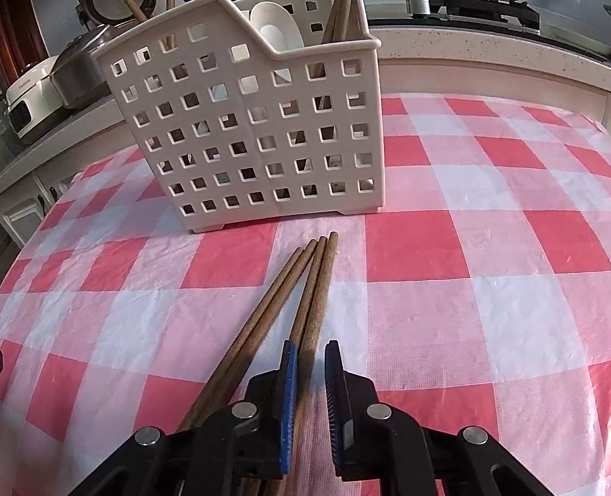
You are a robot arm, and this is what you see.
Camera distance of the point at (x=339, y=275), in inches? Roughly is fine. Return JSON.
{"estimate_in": 6}
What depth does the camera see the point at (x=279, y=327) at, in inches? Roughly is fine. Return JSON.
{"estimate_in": 6}
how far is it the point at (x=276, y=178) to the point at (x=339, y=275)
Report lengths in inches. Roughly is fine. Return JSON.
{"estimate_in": 3}
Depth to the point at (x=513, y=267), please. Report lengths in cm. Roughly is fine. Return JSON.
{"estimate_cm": 14}
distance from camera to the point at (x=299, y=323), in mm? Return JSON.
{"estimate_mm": 143}
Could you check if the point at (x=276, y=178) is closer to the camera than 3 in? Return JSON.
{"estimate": false}
